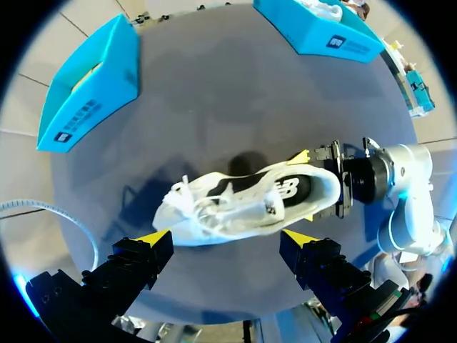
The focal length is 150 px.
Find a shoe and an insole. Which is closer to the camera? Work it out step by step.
Shoe: pixel (216, 209), depth ≈ 19.0 cm
Insole: pixel (294, 187), depth ≈ 22.7 cm
Depths: 19.0 < 22.7
Answer: shoe
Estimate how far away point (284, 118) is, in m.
0.265
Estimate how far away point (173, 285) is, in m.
0.276
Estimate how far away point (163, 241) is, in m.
0.089
